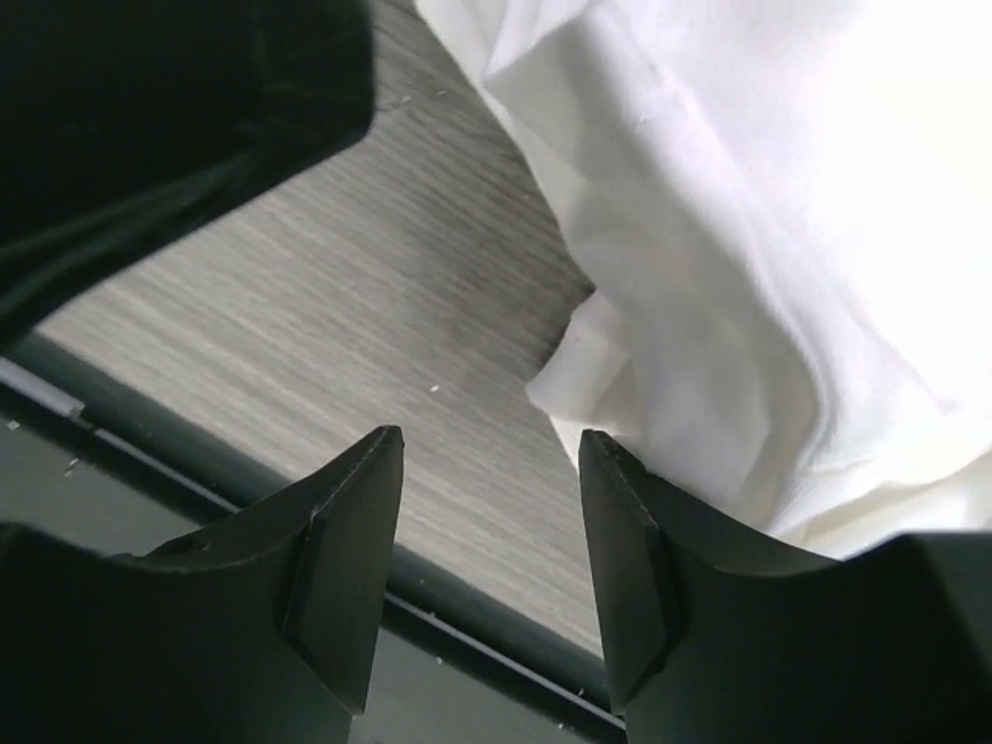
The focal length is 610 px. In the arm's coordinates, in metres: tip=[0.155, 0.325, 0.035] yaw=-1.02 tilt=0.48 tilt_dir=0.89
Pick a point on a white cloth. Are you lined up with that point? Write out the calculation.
White cloth: at (803, 425)
Spot straight below the gripper: (501, 405)
Gap right in the image ≈ 0.055 m
Gap up in the image ≈ 0.034 m (measured in the arm's xy plane; from this camera angle, the point appears below the landing spot)
Image right, in the arm's axes = (cos(yaw), sin(yaw)) = (cos(-1.02), sin(-1.02)) = (0.523, -0.852)
Image up, in the arm's axes = (-sin(yaw), cos(yaw)) = (0.852, 0.523)
Move = gap right · image right + gap up · image up = 0.055 · (0.523, -0.852) + 0.034 · (0.852, 0.523) = (0.058, -0.029) m
Goal = tip + move = (0.155, 0.325) + (0.058, -0.029) = (0.213, 0.296) m
Distance to move = √(0.058² + (-0.029)²) = 0.065 m
Lined up (within 0.02 m)? 0.065 ≥ 0.02, so no
